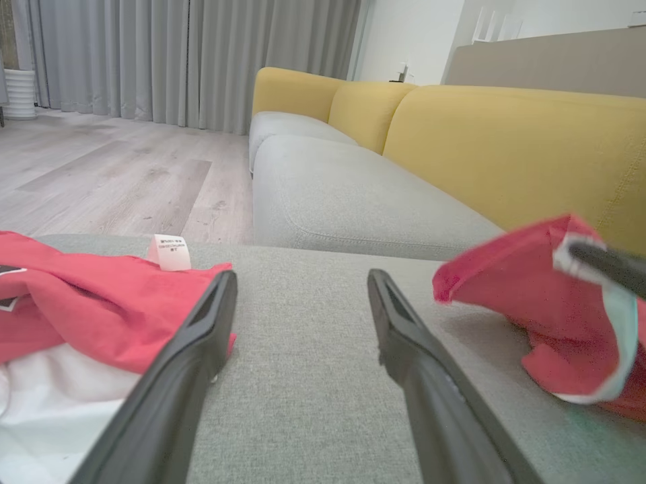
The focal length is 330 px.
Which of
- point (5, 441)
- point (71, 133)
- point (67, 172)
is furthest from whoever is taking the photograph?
point (71, 133)

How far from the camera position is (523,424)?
0.226 metres

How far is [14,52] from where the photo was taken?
7.347 feet

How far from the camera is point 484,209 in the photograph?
0.947 meters

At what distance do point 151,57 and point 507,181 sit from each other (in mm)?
3365

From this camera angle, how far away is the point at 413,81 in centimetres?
209.5

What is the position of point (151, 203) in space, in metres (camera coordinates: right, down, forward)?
(-0.756, -0.172, 1.405)

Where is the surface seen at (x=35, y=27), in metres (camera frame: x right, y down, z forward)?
(-2.535, -1.907, 2.678)

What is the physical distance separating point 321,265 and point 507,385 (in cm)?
21.6

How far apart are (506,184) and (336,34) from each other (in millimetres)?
3062

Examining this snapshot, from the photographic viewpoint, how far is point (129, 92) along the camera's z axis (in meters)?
3.080

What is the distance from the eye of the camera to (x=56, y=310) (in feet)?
0.553

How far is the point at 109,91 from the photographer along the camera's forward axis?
9.958 ft

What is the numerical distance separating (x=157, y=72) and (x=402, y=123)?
2708 millimetres

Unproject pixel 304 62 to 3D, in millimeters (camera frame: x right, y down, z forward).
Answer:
(-187, -1788, 3316)

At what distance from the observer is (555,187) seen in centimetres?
75.3

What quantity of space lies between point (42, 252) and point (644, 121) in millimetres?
945

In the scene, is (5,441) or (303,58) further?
(303,58)

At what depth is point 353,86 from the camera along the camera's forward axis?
2.238m

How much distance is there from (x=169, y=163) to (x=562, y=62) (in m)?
1.977

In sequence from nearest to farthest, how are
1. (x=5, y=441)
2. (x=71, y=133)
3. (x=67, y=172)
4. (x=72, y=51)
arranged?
1. (x=5, y=441)
2. (x=67, y=172)
3. (x=71, y=133)
4. (x=72, y=51)

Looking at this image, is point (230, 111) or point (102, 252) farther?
point (230, 111)
